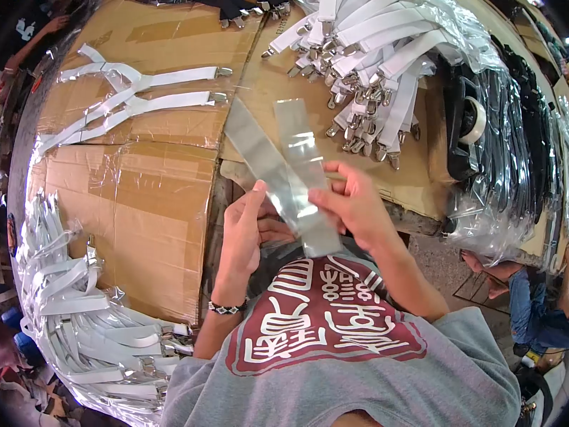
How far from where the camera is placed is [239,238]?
272 millimetres

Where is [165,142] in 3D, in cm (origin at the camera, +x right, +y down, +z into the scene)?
(-20.6, -12.4, 32.5)

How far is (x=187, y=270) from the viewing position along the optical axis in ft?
1.117

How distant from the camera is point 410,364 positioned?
0.553 ft

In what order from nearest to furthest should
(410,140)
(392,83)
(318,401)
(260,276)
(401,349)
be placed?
1. (318,401)
2. (401,349)
3. (392,83)
4. (410,140)
5. (260,276)

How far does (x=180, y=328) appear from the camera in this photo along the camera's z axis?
0.344 meters

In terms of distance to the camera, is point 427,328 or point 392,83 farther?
point 392,83

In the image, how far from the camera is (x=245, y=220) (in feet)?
0.898

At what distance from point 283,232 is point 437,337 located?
0.913 feet

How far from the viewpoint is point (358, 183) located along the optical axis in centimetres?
27.5

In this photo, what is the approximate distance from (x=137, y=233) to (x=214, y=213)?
157 millimetres

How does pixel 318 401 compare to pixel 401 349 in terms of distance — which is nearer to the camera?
pixel 318 401

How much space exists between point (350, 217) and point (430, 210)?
0.217 metres

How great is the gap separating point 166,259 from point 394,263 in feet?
1.199

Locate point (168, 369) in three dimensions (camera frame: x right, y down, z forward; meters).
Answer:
(-0.232, 0.306, 0.305)

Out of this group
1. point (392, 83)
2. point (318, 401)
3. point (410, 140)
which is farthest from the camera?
point (410, 140)

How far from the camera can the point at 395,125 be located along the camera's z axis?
303 millimetres

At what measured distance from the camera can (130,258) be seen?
34.0cm

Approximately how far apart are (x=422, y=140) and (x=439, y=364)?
14.98 inches

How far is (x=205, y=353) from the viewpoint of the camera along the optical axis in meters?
0.287

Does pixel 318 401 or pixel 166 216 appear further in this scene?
pixel 166 216

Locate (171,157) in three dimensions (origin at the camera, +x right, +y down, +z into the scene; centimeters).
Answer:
(-19.0, -9.5, 32.5)

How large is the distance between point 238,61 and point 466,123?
0.413 m
